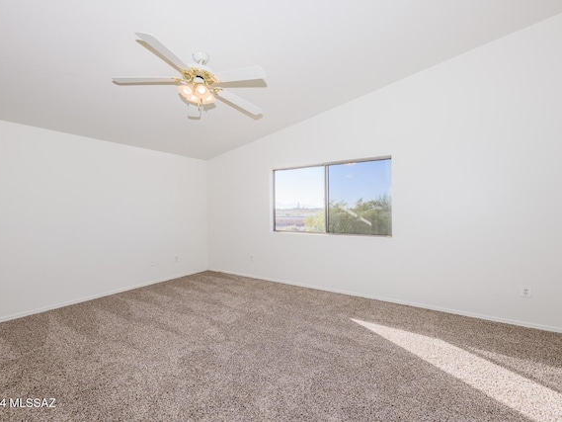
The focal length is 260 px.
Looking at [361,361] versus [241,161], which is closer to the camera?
[361,361]

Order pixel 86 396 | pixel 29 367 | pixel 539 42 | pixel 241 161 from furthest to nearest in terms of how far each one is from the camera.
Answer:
pixel 241 161, pixel 539 42, pixel 29 367, pixel 86 396

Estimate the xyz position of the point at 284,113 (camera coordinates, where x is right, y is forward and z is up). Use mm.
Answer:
(60, 3842, 1434)

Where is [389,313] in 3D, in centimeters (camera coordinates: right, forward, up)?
(130, 312, -123)

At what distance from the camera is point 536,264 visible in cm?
267

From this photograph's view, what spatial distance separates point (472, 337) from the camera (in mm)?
2508

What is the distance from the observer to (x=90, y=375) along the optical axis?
2022 millimetres

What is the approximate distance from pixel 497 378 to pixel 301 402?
4.86ft

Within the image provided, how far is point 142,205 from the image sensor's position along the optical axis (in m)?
4.48

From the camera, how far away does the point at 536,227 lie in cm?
266

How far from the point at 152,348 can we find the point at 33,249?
2240 millimetres

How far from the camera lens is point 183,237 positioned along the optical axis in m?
5.13

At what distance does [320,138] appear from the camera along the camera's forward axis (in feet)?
13.4

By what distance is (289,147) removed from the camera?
4.42 metres

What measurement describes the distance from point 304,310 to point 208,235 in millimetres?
3033

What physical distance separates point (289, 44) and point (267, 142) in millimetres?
2306

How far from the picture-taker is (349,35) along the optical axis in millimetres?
2414

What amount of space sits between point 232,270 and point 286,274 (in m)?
1.27

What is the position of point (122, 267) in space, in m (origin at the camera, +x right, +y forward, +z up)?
(-2.51, 4.21, -0.89)

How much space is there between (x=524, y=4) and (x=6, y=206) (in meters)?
5.74

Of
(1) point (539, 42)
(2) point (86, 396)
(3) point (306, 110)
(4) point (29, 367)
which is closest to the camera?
(2) point (86, 396)

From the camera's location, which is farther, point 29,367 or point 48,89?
point 48,89
